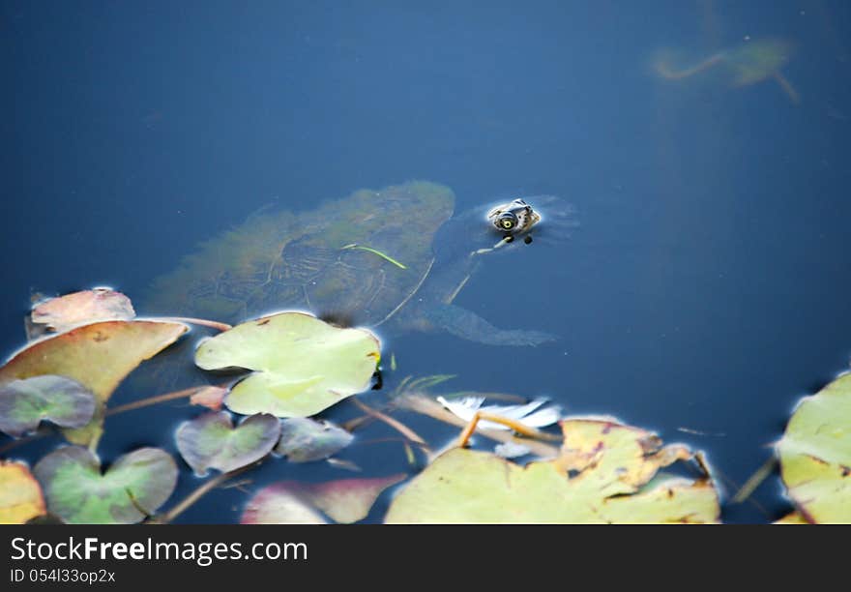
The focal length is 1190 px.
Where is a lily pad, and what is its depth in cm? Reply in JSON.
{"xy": [560, 483], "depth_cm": 74.4}
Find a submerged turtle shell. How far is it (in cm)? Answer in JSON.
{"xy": [313, 259], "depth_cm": 90.4}
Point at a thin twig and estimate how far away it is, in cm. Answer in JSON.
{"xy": [484, 431], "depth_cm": 79.3}
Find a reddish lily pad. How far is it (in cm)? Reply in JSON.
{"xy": [315, 501], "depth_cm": 76.1}
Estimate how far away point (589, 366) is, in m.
0.833
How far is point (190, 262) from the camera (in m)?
0.894
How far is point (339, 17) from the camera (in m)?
1.075
